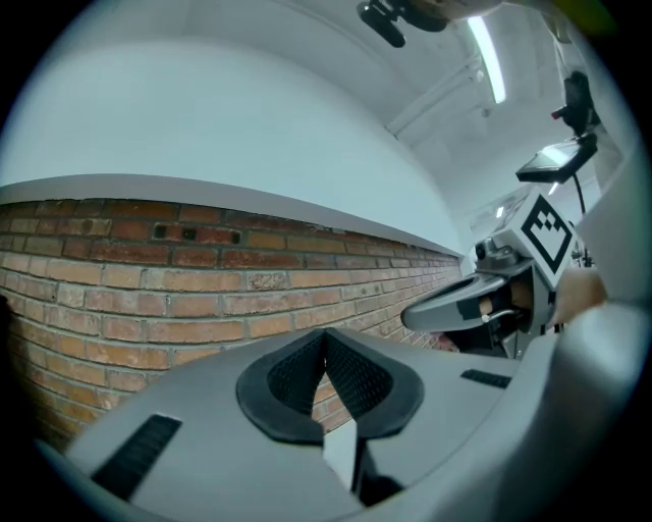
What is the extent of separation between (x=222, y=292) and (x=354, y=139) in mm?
828

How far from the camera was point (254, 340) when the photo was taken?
320 millimetres

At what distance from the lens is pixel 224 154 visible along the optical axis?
9.81 inches

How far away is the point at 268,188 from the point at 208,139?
7.17 inches

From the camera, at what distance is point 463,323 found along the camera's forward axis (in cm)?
9.6

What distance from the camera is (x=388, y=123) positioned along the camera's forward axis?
123.3 cm

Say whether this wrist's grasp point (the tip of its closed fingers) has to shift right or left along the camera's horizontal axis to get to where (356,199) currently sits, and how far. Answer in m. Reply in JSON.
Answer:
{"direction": "right", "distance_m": 0.091}

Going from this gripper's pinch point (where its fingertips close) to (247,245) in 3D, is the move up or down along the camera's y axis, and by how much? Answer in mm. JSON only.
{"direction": "up", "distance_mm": 89}

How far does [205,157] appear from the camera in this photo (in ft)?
0.733

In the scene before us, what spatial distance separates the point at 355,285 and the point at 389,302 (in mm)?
227

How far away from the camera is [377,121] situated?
3.804ft

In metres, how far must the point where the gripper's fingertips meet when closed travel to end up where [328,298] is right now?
0.370

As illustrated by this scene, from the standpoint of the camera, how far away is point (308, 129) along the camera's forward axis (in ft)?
1.430

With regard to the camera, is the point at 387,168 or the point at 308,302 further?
the point at 387,168

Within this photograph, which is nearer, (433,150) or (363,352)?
(363,352)

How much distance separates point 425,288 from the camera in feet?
3.056

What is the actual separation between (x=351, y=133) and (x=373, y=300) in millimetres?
815

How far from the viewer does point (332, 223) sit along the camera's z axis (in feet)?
1.582

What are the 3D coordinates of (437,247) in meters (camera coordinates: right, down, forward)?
(0.866, -0.088, 1.028)

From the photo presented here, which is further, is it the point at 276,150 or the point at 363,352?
the point at 276,150

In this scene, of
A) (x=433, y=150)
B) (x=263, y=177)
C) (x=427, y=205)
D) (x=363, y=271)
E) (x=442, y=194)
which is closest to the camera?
(x=263, y=177)

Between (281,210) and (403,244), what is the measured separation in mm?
797

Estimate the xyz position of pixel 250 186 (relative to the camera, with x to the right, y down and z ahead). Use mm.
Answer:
(-149, -145, 272)

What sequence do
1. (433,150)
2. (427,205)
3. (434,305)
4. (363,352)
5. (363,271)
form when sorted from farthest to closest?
(433,150) > (427,205) > (363,271) > (434,305) > (363,352)

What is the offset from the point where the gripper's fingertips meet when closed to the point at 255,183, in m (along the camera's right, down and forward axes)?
(-0.150, -0.208, 0.169)

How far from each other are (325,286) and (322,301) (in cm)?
4.7

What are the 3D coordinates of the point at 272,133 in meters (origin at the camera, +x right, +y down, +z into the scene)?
(-0.143, -0.344, 0.339)
